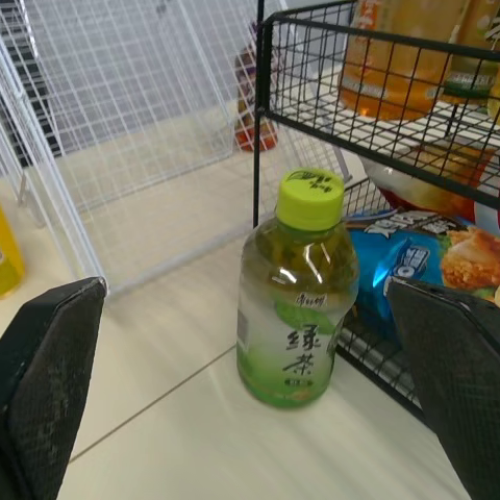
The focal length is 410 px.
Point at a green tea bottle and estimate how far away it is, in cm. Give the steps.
Position in the image: (299, 266)
Edges: (239, 284), (356, 291)
Size in the image = √((356 − 239)² + (291 − 284)²) = 117 px
Real size ≈ 6.2 cm
Distance = focal length × real size ÷ size in the image = 410 × 6.2 ÷ 117 = 21.7 cm
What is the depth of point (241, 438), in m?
0.261
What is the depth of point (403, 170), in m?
0.211
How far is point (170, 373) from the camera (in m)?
0.304
